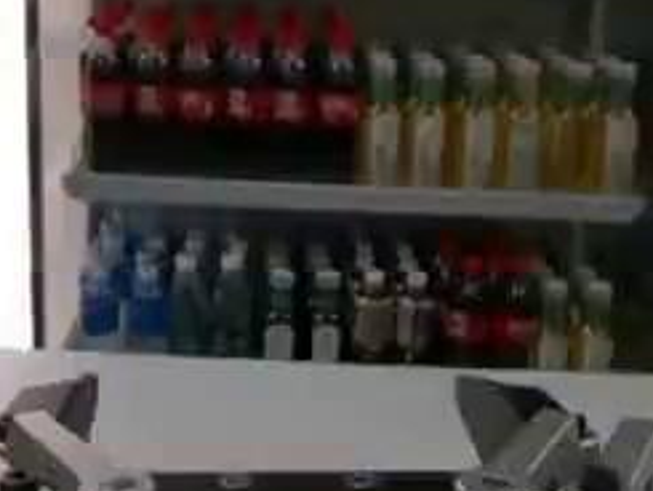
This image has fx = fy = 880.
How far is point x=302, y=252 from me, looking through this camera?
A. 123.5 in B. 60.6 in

B.

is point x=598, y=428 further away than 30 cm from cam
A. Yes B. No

A.

